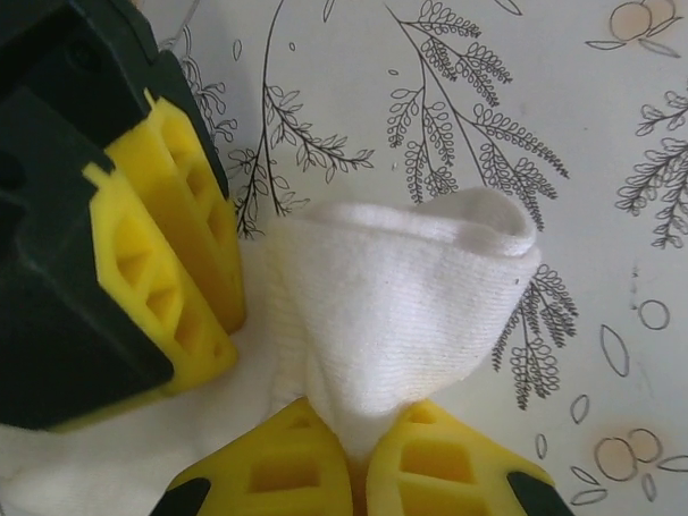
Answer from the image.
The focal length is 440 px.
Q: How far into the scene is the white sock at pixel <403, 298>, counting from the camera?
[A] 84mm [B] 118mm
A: A
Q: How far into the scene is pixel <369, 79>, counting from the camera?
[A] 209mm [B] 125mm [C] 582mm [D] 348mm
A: B
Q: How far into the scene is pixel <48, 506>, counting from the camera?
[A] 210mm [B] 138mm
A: B
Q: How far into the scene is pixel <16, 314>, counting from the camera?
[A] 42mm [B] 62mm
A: B
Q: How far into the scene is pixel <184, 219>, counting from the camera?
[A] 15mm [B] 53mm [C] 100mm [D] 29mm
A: C
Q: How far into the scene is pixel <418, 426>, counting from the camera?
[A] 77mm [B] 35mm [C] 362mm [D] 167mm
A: A
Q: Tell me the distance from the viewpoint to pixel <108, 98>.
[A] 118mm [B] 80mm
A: B
